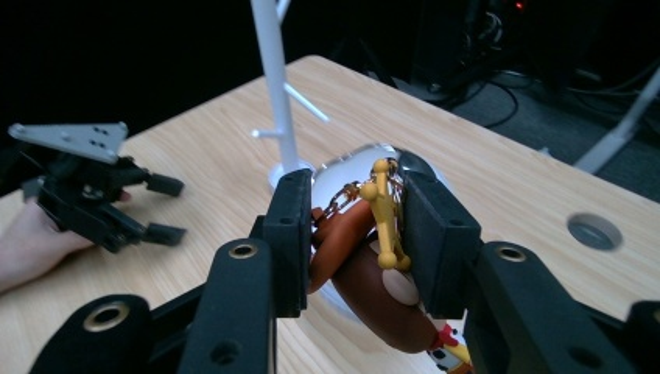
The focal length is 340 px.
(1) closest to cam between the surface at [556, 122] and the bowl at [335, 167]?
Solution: The bowl at [335, 167].
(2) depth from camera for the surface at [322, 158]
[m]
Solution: 0.458m.
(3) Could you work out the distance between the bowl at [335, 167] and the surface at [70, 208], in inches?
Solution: 9.4in.
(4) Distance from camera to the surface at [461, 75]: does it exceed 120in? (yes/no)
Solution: No.
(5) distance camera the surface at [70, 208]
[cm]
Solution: 30.0cm.
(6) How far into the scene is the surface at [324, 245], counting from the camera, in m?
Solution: 0.097m.
